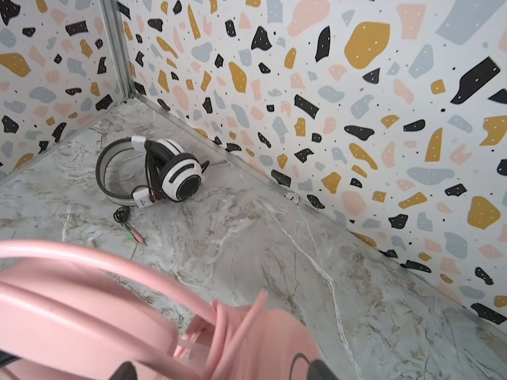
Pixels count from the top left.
1. Which side edge, right or left, could the white-and-black headphones reach with the shorter sideways trip?
left
2. To protect a centred gripper from the white-and-black headphones, on which side should a bumper pad go, left or right?
left
